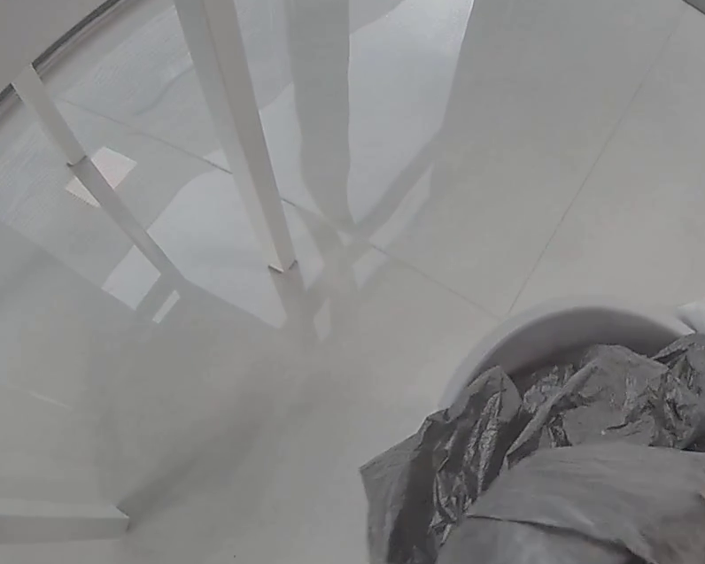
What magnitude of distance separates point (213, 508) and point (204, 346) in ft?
0.562

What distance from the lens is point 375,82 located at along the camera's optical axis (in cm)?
68.6

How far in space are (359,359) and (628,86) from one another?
67.0 centimetres

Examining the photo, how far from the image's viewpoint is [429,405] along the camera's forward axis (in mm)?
458

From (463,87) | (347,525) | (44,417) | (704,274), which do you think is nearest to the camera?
(347,525)

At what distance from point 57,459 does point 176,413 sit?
0.151 meters

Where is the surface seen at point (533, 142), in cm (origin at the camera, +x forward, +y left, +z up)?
(63.3, -24.5, 20.9)

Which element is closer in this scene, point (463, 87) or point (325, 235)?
point (325, 235)

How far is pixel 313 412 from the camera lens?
0.458 m

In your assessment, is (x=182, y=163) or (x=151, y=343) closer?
(x=151, y=343)

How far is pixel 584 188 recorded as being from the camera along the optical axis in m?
0.595

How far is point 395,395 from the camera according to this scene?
18.24 inches

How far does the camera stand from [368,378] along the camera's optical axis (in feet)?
1.552

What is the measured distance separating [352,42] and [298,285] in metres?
0.443

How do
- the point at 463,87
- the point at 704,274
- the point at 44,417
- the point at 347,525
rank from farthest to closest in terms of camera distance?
1. the point at 463,87
2. the point at 704,274
3. the point at 44,417
4. the point at 347,525

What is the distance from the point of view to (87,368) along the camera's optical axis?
49.1 centimetres

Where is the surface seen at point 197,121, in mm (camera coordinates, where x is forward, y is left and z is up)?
(658, 217, 230)

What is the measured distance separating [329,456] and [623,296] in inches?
15.85

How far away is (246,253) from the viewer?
0.549 metres

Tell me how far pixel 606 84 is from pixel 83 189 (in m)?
0.801

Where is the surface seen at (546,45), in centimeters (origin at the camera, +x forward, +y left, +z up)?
(74.9, -31.1, 43.0)

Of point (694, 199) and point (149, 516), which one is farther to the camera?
point (694, 199)

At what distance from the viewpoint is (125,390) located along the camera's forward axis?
0.477 m
